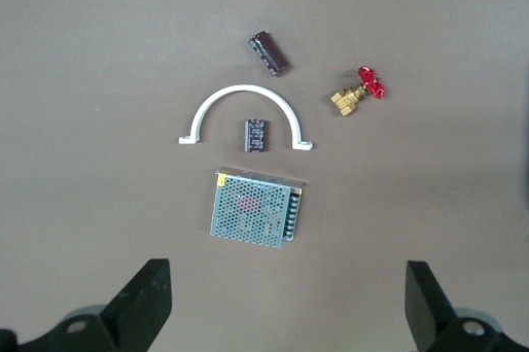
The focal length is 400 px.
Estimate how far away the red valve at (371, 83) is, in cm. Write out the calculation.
Real size: about 5.0 cm
Opposite edges: (361, 66), (380, 97)
Apparent size = sqrt((380 - 361)^2 + (97 - 66)^2) = 36 px
Distance from the camera = focal length * real size / apparent size = 400 * 5.0 / 36 = 55.6 cm
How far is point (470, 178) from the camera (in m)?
0.612
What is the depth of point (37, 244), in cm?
65.4
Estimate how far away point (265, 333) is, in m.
0.664
